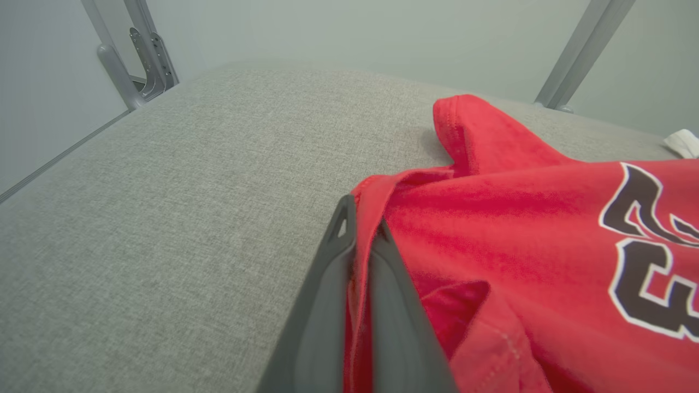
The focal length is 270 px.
What distance separates pixel column 329, row 13 from the camera?
about 55.7 cm

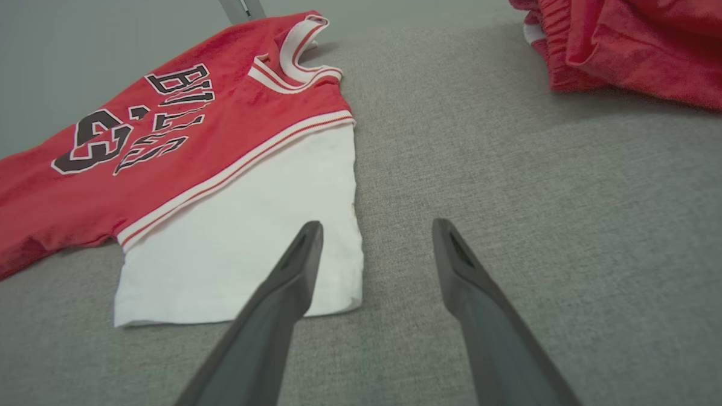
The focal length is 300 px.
What distance separates pixel column 423, row 186 from the camera?
about 15.9 cm

